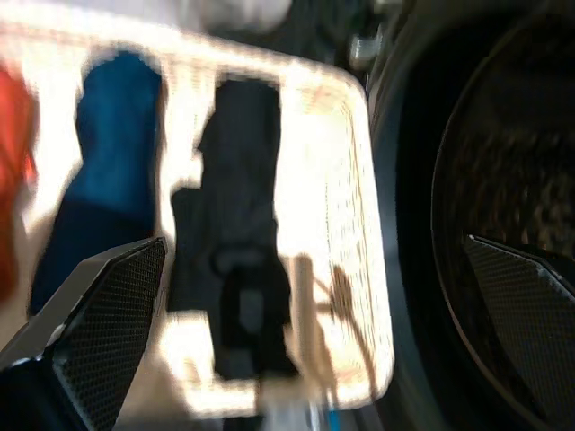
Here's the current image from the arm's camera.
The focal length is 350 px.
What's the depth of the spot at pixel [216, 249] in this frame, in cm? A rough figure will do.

35 centimeters, roughly.

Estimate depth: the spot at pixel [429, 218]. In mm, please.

The spot at pixel [429, 218] sits about 397 millimeters away.

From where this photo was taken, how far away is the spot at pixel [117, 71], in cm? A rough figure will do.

Around 35 centimeters.

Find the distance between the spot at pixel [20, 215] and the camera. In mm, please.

Its depth is about 331 millimeters.

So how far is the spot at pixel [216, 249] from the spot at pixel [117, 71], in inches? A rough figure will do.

About 8 inches apart.

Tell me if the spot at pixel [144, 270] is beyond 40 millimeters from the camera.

Yep

